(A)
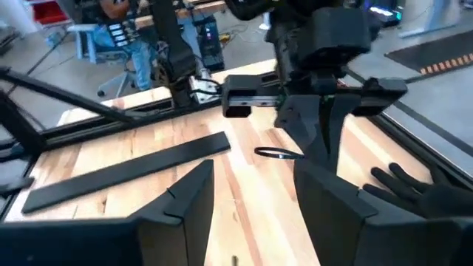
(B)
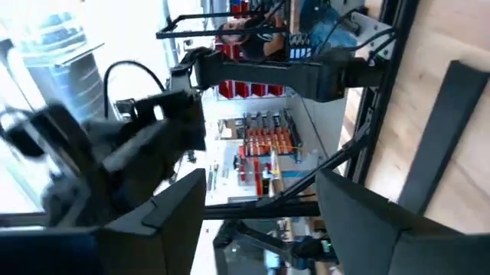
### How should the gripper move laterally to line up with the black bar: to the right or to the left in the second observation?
right

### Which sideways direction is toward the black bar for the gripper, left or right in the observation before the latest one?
left

